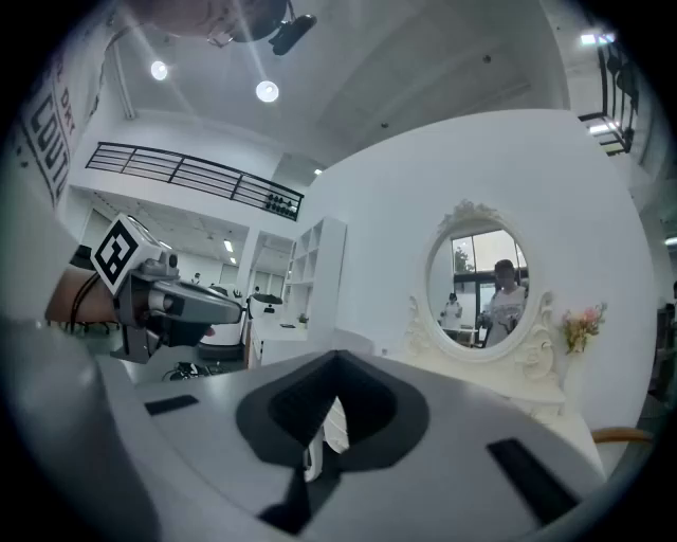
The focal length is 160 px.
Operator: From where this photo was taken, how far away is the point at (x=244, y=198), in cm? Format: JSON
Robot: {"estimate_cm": 303.6}
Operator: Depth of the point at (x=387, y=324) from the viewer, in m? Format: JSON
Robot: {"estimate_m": 0.926}
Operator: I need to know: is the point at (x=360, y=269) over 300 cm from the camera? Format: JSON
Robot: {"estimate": false}
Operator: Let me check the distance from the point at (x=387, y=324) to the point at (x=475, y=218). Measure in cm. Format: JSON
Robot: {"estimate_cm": 74.1}
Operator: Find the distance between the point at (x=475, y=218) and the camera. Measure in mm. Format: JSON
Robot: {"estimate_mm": 582}
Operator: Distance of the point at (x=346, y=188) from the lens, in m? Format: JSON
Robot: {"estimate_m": 1.828}
